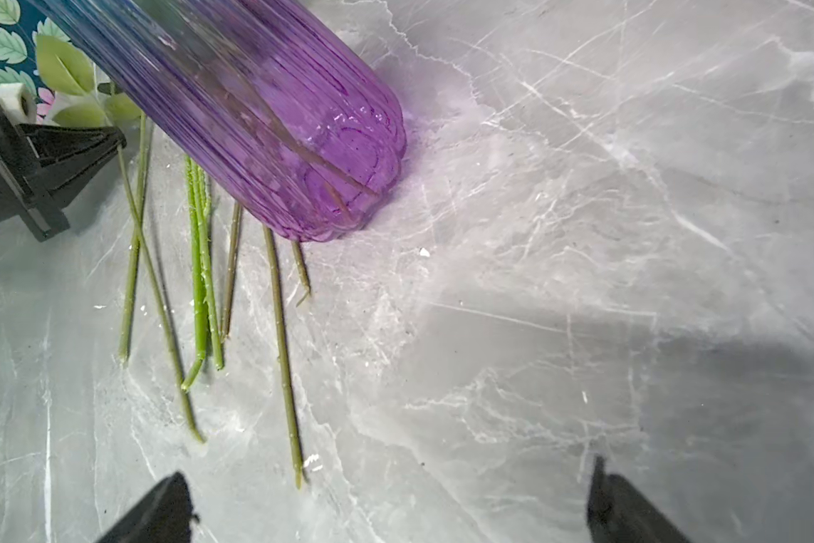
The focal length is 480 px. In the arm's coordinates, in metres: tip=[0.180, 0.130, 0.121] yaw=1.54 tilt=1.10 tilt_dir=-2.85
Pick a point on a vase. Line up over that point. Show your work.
Vase: at (211, 60)
Spot straight below the gripper: (546, 513)
Gap right in the picture ≈ -0.076 m
Gap up in the picture ≈ 0.152 m
Picture right, in the arm's axes = (cos(yaw), sin(yaw)) = (cos(1.54), sin(1.54)) = (0.031, 1.000)
Picture up, in the arm's axes = (-sin(yaw), cos(yaw)) = (-1.000, 0.031)
Move = gap right × picture right + gap up × picture up = -0.076 × (0.031, 1.000) + 0.152 × (-1.000, 0.031) = (-0.154, -0.071) m
New position = tip + move = (0.180, 0.130) + (-0.154, -0.071) = (0.026, 0.059) m
Length of the move = √((-0.154)² + (-0.071)²) = 0.170 m
Lined up already (within 0.02 m)? 0.170 ≥ 0.02, so no
